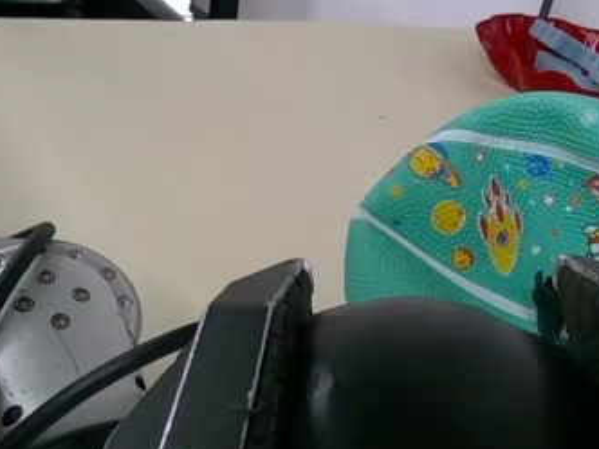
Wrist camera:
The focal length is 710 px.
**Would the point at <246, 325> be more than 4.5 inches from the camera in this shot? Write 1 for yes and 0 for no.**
0

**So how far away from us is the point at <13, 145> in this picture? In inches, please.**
19.3 inches.

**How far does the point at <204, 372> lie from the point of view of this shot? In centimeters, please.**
6.7 centimeters.

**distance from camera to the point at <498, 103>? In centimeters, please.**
27.6 centimeters.

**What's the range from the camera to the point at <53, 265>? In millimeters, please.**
242 millimeters.

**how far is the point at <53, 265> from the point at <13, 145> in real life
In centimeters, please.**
27.8 centimeters.

